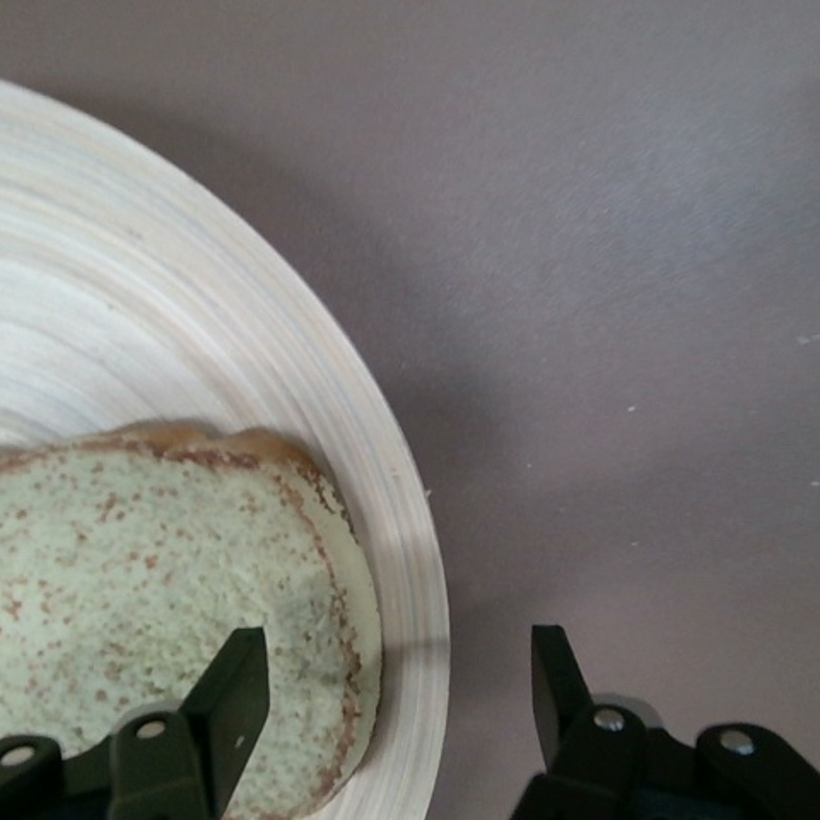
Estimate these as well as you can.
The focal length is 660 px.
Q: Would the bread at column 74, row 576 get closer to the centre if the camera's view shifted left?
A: Yes
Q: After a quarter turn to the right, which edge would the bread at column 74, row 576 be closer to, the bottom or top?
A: Top
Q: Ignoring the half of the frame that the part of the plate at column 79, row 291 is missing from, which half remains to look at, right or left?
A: Left
